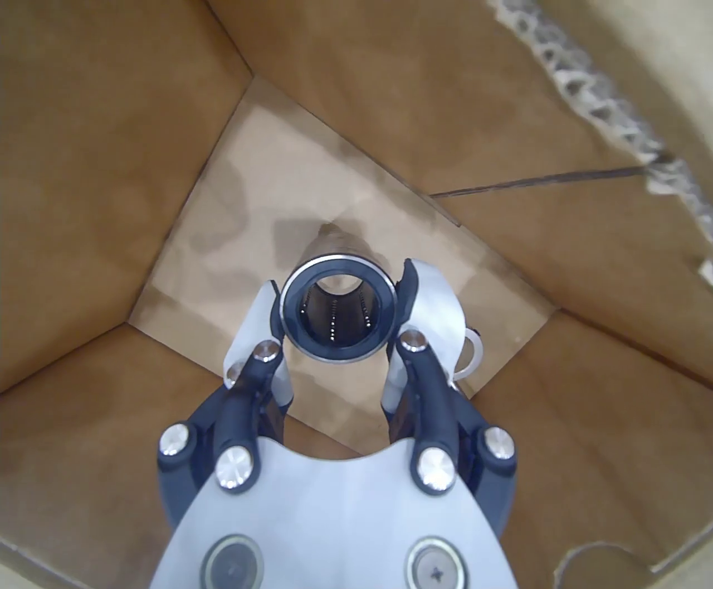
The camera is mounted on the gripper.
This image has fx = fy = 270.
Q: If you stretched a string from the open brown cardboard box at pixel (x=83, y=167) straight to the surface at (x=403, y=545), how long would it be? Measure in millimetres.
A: 163 millimeters.
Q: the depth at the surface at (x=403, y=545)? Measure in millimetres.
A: 46 millimeters.
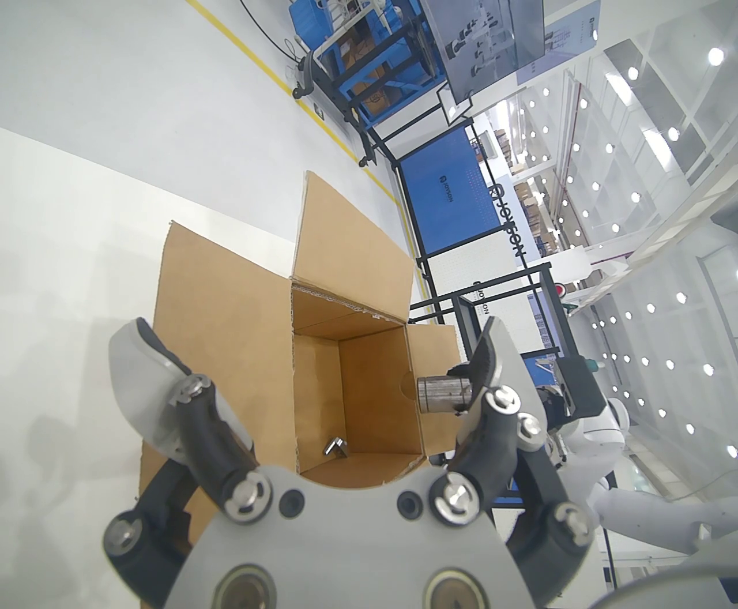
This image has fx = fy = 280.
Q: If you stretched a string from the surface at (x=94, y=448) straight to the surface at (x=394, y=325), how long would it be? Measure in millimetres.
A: 411 millimeters.
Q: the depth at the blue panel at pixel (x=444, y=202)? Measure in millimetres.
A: 3396 millimeters.
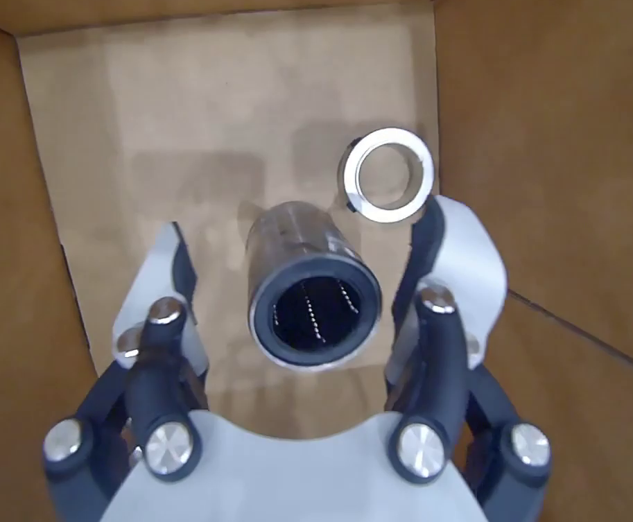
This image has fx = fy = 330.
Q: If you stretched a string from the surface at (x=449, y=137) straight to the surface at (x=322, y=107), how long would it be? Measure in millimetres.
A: 72 millimeters.
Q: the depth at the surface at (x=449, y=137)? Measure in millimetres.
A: 173 millimeters.
